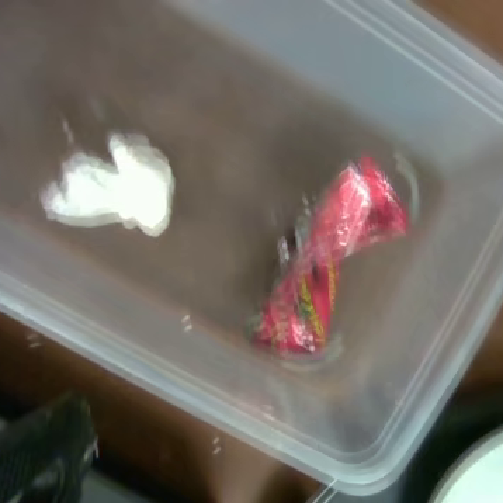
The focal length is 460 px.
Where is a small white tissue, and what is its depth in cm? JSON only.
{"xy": [117, 191], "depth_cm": 23.1}
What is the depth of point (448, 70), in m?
0.206
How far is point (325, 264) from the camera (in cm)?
26.4
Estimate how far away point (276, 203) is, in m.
0.279
